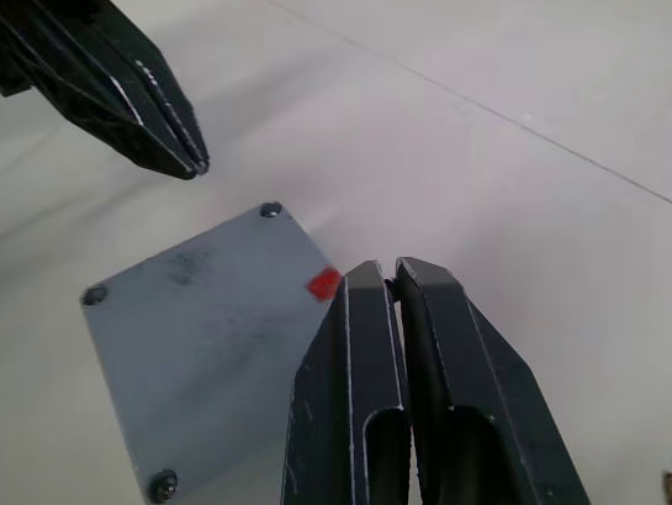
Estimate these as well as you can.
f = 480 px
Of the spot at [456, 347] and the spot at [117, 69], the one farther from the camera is the spot at [117, 69].
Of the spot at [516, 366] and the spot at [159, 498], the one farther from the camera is the spot at [159, 498].
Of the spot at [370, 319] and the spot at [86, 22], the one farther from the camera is the spot at [86, 22].
